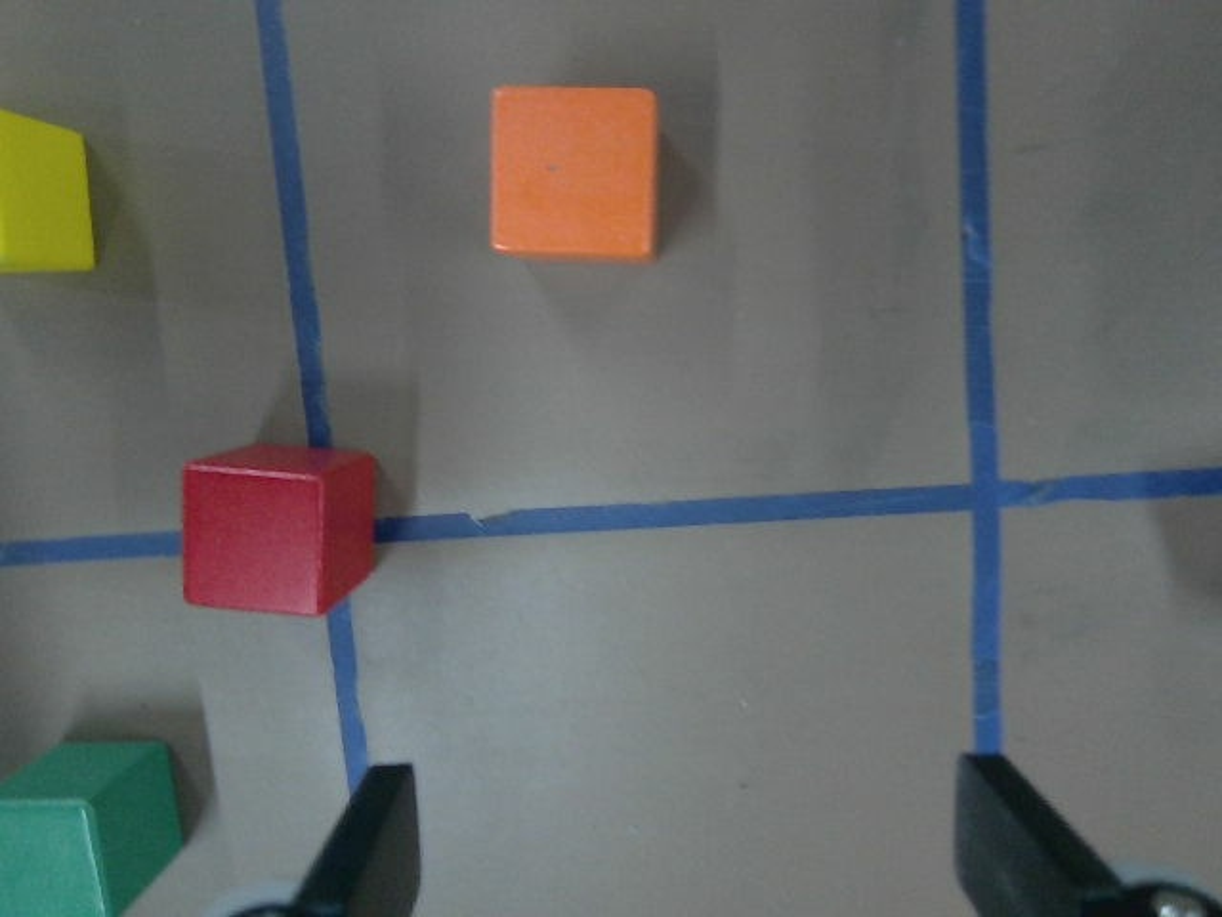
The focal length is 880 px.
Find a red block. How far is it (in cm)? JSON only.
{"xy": [277, 516], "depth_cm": 29.1}
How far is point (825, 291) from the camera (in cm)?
31.7
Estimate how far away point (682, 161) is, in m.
0.31
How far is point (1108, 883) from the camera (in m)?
0.11
